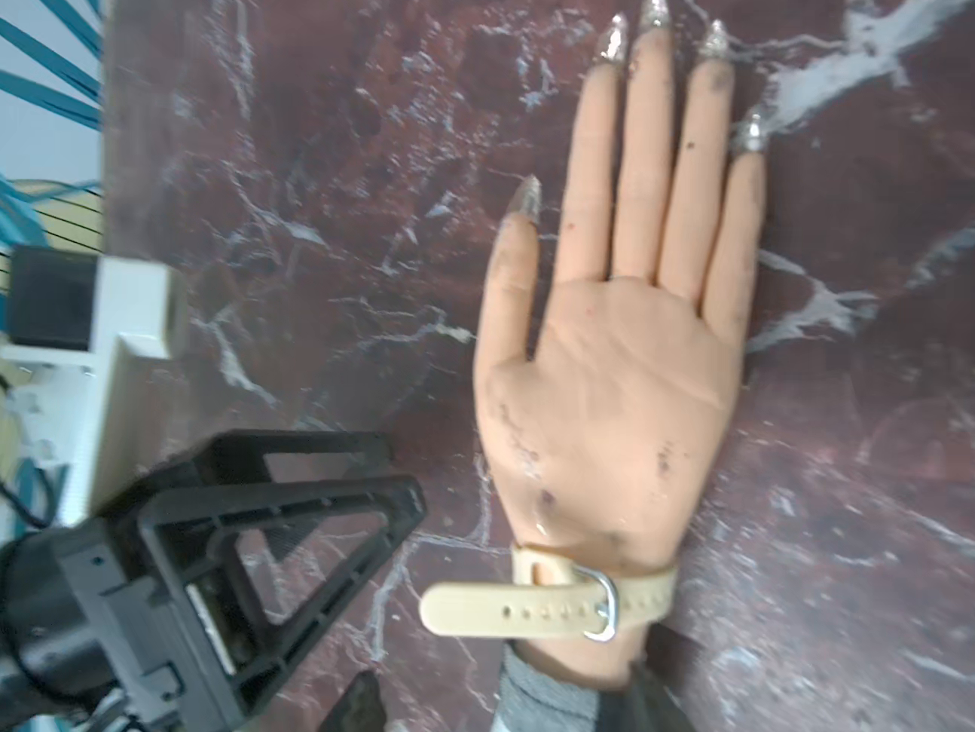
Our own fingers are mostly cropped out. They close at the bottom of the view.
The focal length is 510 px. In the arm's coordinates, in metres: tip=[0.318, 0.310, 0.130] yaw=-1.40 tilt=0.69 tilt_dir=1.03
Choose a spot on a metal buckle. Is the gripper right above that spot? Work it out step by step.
Metal buckle: at (605, 610)
Spot straight below the gripper: (631, 576)
Error right in the picture ≈ -0.005 m
Error up in the picture ≈ -0.007 m
Picture right, in the arm's axes = (cos(yaw), sin(yaw)) = (cos(-1.40), sin(-1.40)) = (0.170, -0.985)
Picture up, in the arm's axes = (-sin(yaw), cos(yaw)) = (0.985, 0.170)
Move = error right × picture right + error up × picture up = -0.005 × (0.170, -0.985) + (-0.007) × (0.985, 0.170) = (-0.008, 0.004) m
Target = tip + move = (0.318, 0.310) + (-0.008, 0.004) = (0.310, 0.314) m
Length of the move = √((-0.008)² + 0.004²) = 0.009 m
Lined up (within 0.02 m)? 0.009 < 0.02, so yes
